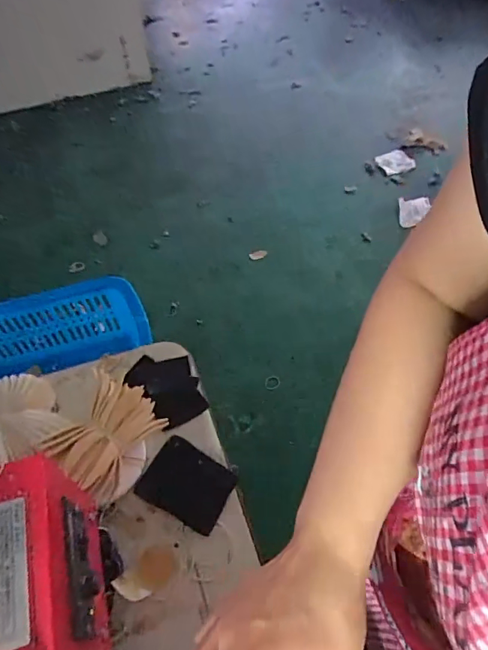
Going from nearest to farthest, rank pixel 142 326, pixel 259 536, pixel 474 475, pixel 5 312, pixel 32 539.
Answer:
pixel 474 475 → pixel 32 539 → pixel 142 326 → pixel 5 312 → pixel 259 536

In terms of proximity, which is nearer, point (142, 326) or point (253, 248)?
point (142, 326)

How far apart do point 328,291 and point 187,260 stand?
0.587 metres

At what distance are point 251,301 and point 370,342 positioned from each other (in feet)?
4.584

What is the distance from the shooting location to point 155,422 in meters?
0.559

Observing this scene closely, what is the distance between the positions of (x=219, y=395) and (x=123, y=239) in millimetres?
866

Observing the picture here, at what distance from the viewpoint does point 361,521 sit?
0.282 meters

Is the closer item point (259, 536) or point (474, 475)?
point (474, 475)

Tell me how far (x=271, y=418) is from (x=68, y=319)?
0.643 metres

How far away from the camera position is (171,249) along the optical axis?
76.14 inches

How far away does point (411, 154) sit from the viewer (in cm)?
214.9

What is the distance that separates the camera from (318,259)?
1806 mm

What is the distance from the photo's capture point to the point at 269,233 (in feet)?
6.061

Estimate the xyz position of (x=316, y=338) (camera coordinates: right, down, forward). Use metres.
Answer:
(0.268, 0.050, 1.718)

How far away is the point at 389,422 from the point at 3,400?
0.433 m

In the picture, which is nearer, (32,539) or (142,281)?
(32,539)

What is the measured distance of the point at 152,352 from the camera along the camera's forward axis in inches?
25.61

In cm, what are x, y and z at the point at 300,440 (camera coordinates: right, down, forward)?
(16.5, 33.9, 136.0)

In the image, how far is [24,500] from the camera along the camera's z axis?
0.348 m

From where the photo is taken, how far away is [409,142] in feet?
7.210

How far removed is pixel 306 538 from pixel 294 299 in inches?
58.12

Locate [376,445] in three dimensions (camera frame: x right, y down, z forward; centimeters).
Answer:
(8.6, 7.9, 30.2)

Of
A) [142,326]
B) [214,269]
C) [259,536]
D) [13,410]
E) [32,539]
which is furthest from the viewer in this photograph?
[214,269]
